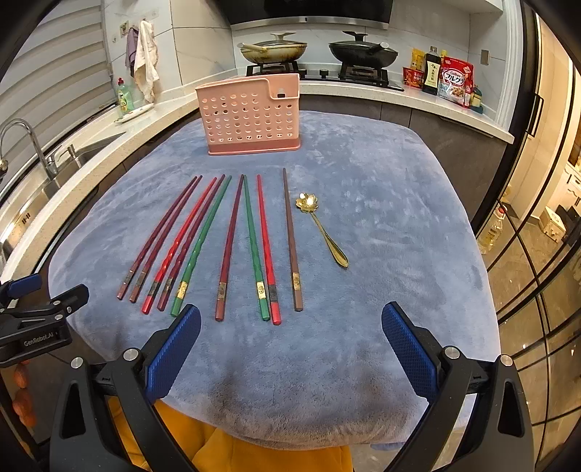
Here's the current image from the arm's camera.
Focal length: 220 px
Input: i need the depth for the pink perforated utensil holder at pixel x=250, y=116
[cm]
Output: 34.6 cm
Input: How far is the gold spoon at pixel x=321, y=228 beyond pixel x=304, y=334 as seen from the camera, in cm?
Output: 8.1 cm
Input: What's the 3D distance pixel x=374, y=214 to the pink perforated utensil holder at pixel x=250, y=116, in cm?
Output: 26.8 cm
